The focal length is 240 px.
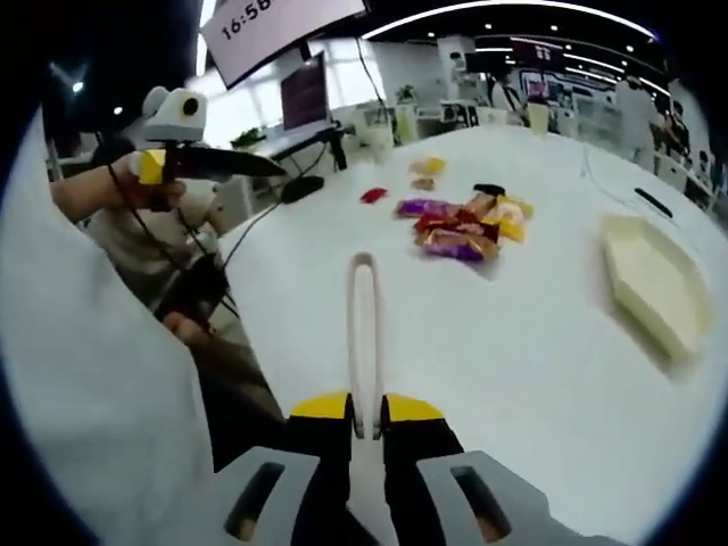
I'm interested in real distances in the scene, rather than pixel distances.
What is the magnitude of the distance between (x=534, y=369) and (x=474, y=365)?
45mm

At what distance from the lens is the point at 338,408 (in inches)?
3.52

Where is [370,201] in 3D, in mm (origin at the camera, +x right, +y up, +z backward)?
(3, 127, -365)

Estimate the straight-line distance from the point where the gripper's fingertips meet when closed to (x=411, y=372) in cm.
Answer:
3.5

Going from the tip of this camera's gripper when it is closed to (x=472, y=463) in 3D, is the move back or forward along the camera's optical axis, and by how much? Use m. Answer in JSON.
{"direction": "back", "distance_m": 0.079}

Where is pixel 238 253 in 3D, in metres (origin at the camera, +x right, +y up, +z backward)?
(-0.217, 0.049, -0.359)

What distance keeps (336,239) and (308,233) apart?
0.06 m

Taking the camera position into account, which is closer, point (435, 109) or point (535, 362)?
point (535, 362)

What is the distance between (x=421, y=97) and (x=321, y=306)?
409.7cm

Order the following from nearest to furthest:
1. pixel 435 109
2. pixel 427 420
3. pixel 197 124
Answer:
pixel 427 420 < pixel 197 124 < pixel 435 109

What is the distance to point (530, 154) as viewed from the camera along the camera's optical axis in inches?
17.25

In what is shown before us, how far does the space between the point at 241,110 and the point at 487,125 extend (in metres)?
3.91

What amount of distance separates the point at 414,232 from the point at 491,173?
0.24m

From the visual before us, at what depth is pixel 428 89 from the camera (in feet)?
11.62

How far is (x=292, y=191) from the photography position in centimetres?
45.7

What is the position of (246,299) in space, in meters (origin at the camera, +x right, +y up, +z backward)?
(-0.145, -0.020, -0.260)

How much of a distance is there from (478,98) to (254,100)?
11.728ft

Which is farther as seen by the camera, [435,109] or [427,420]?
[435,109]

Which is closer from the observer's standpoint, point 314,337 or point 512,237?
point 314,337

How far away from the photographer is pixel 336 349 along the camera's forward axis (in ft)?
0.61

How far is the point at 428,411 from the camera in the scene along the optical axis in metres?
0.09

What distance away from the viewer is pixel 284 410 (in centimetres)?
15.4

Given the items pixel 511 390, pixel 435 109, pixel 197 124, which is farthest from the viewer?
pixel 435 109

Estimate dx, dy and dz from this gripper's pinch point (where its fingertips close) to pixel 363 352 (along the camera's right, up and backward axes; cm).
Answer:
(-1.5, 0.3, -4.9)

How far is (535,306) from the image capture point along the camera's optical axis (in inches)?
6.49

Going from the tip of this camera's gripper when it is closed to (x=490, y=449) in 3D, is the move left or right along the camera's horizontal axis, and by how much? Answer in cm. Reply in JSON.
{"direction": "right", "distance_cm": 6.1}

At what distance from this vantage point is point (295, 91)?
591 millimetres
